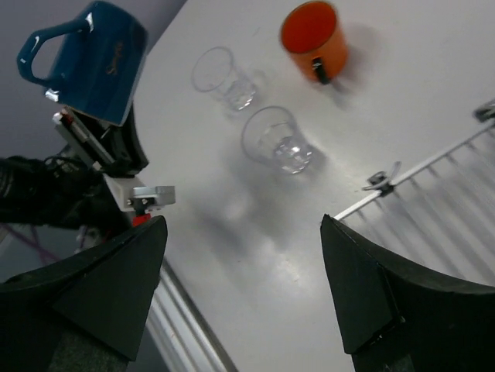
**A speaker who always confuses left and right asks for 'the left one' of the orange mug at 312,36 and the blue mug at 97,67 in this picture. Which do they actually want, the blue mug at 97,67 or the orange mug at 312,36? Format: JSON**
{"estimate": "the orange mug"}

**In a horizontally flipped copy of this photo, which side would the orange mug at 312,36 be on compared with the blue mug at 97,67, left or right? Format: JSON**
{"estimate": "left"}

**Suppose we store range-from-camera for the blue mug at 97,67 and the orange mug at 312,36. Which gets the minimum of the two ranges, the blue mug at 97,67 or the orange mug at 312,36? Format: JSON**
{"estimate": "the blue mug"}

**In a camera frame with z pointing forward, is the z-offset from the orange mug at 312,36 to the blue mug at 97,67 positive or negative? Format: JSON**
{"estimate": "negative"}

